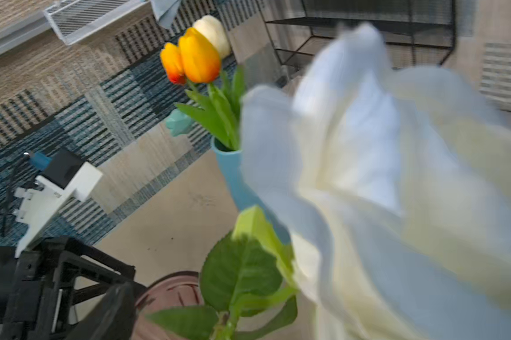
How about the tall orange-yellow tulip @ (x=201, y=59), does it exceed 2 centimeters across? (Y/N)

Y

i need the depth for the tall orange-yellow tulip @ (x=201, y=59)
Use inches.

10

